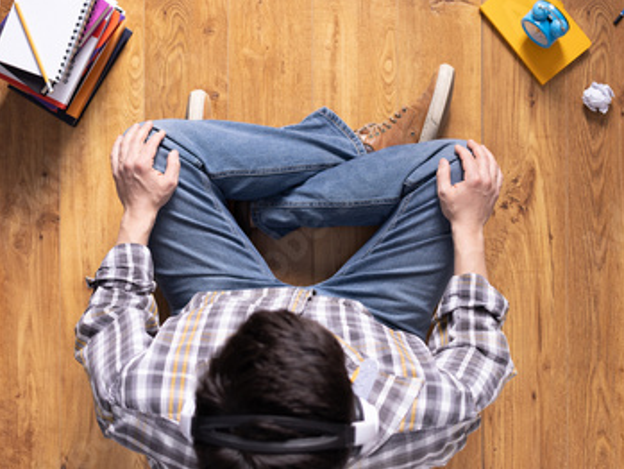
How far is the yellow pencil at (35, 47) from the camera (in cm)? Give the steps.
Edges: (15, 1), (51, 90)
Real size across the line of sight ~ 19.6 cm
Apparent size = sqrt((51 - 15)**2 + (90 - 1)**2) = 96 px
Focal length ~ 560 px
Distance from the camera = focal length * real size / apparent size = 560 * 19.6 / 96 = 114.3 cm
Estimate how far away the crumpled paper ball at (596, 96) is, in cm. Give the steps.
Edges: (581, 97), (614, 97)
Real size across the line of sight ~ 7.5 cm
Apparent size = 614 - 581 = 33 px
Distance from the camera = focal length * real size / apparent size = 560 * 7.5 / 33 = 127.3 cm
